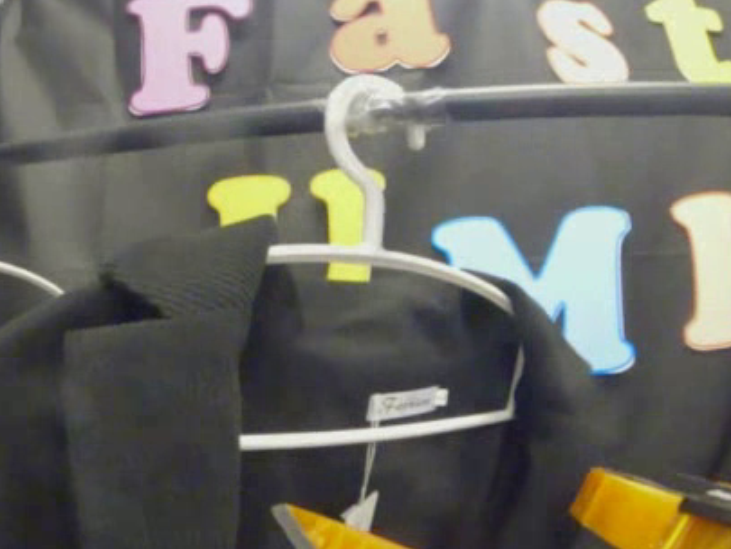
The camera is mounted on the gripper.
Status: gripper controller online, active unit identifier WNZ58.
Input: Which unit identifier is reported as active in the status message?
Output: The active unit identifier is WNZ58.
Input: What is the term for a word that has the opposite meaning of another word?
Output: An antonym.
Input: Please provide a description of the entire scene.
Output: A black garment with a small white label hangs on a white hanger from a horizontal rail. Behind it, pink, orange, yellow, blue and peach letters are attached to a dark backdrop. Orange-yellow gripper parts are visible along the bottom of the view.
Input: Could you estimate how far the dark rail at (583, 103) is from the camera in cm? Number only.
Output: 27.2
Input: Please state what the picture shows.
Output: The picture shows a black garment on a white hanger, suspended from a rail in front of a dark backdrop decorated with colourful letters.
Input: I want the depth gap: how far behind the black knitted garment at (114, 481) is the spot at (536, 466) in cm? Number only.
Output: 16.8
